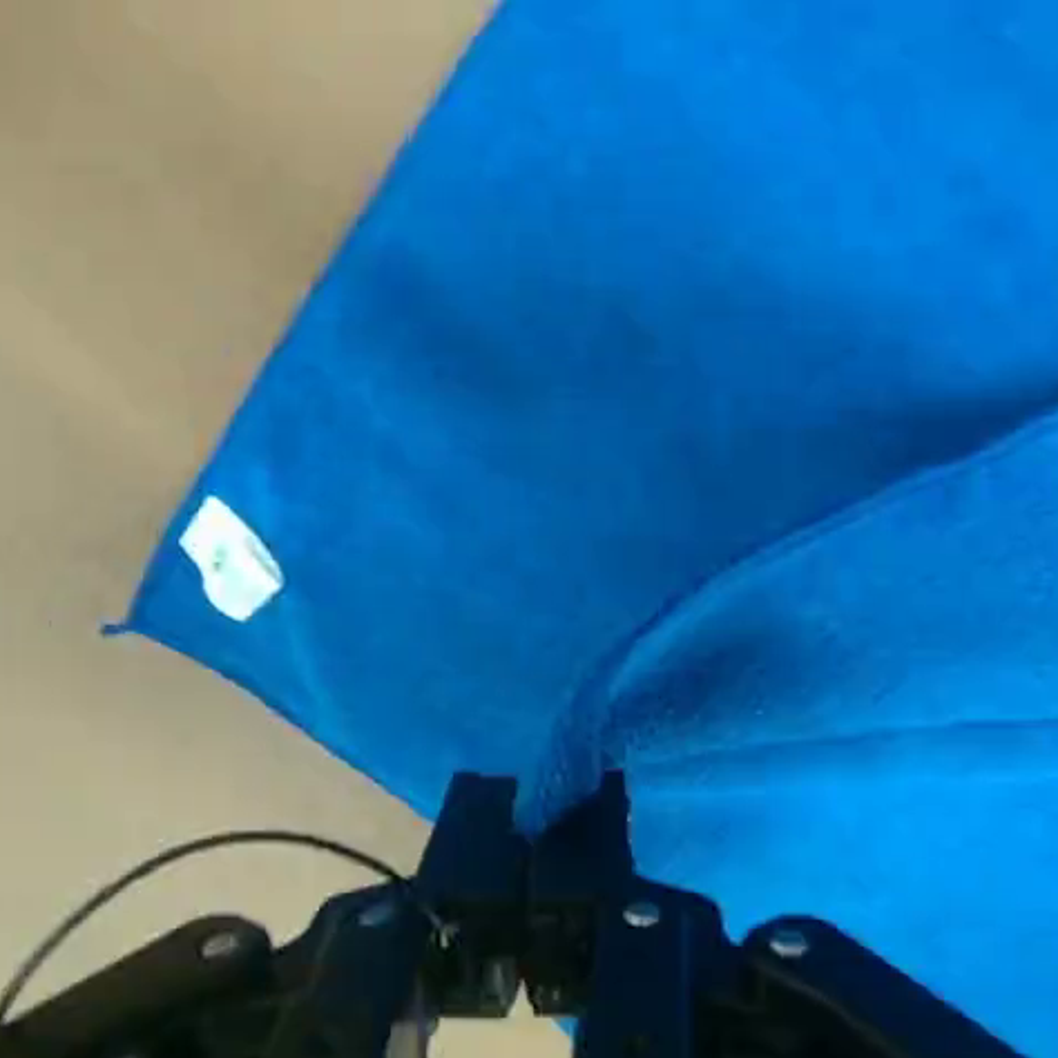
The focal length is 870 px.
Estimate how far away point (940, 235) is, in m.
0.20
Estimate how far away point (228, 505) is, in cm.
25.9
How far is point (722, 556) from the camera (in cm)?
24.0
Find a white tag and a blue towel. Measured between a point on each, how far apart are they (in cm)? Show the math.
White tag: pixel (231, 559), depth ≈ 26.7 cm
Blue towel: pixel (833, 382), depth ≈ 21.6 cm
Difference across the image ≈ 17.8 cm
Depth difference = 26.7 - 21.6 = 5.1 cm
Distance = sqrt(difference across the image^2 + depth difference^2) = sqrt(17.8^2 + 5.1^2) = 18.5 cm
